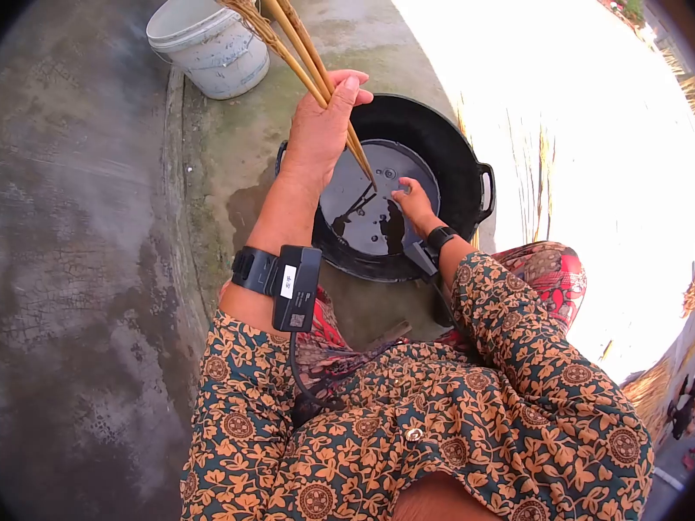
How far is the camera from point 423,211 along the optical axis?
461 millimetres

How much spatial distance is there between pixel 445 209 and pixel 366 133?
0.30 m

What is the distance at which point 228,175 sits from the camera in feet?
2.39

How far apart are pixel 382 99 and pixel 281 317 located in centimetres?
60.2

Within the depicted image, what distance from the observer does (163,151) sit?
656 millimetres

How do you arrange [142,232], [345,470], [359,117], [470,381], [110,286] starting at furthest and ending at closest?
1. [359,117]
2. [142,232]
3. [110,286]
4. [470,381]
5. [345,470]

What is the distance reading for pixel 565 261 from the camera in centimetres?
27.0

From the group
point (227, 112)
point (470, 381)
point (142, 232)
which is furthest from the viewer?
point (227, 112)

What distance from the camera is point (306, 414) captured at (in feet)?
1.02

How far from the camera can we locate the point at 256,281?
22.3cm

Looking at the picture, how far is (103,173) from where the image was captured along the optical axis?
40.0 centimetres

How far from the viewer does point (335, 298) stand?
740 millimetres

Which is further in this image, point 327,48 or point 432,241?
point 327,48

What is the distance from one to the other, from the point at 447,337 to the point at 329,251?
0.32 m

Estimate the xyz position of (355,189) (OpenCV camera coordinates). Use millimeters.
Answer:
(47, -404, 1485)

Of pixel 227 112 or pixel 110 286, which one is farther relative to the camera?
pixel 227 112

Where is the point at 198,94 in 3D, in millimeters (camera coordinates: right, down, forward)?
(-517, -595, 704)

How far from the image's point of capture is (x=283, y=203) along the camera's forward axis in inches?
8.74

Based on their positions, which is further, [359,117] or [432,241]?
[359,117]

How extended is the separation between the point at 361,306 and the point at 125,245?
25.14 inches

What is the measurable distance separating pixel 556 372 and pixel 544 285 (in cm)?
16.4

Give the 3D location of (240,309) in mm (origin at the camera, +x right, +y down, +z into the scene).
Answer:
(-93, 43, 218)

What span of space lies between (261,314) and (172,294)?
0.59 m
